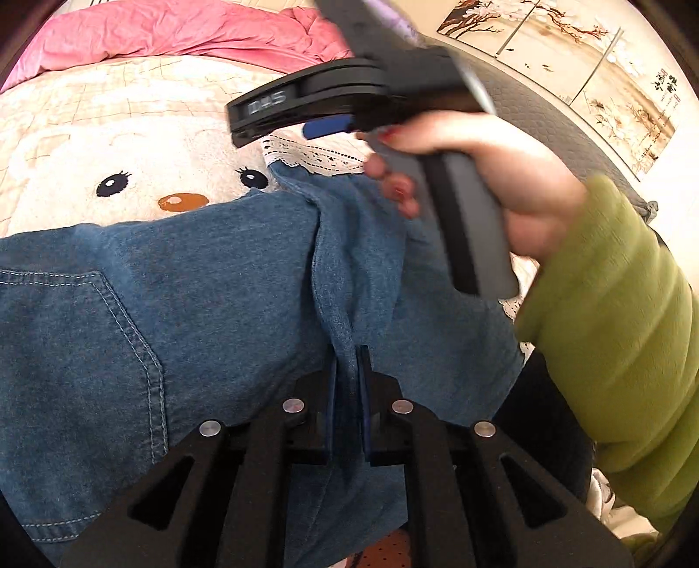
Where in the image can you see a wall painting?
(581, 65)

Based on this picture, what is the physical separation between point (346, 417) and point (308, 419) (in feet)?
0.123

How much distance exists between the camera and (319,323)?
4.87 inches

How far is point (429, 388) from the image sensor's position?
0.468 feet

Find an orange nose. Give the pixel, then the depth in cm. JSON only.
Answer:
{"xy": [182, 201], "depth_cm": 15.0}

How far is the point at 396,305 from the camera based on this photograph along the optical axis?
16.5 centimetres

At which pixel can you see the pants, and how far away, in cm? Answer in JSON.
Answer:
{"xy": [183, 306], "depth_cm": 8.6}

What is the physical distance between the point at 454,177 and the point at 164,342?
0.143 metres

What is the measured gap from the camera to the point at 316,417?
7.6cm

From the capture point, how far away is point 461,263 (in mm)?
133

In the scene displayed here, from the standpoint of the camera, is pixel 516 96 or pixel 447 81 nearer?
pixel 447 81

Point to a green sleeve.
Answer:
(612, 315)

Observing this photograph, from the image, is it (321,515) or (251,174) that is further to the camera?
(251,174)

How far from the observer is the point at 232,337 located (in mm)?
96

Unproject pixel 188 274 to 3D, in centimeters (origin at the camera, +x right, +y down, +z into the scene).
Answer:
(-6.0, -0.5, 8.9)

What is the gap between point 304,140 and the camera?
28.0 cm

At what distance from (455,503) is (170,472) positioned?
6.8cm

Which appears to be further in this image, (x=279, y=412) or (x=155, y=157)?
(x=155, y=157)

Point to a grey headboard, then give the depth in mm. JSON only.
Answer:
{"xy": [545, 127], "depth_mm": 917}

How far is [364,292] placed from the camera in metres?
0.148

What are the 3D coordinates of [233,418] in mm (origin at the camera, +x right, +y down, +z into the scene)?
(-42, 48, 85)

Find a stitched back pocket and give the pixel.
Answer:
[88, 349]

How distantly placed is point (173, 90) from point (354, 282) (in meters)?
0.371
